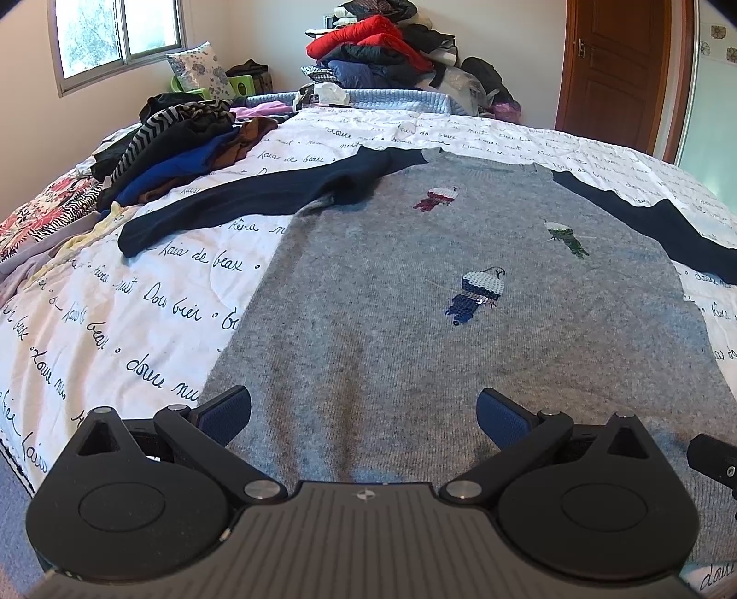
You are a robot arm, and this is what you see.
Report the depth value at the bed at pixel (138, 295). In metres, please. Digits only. 0.284
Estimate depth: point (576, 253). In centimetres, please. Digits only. 30.2
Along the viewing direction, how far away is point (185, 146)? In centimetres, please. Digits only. 47.6
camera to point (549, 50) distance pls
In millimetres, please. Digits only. 1647
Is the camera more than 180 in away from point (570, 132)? Nope.
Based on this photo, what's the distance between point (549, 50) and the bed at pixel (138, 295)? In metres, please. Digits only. 2.751
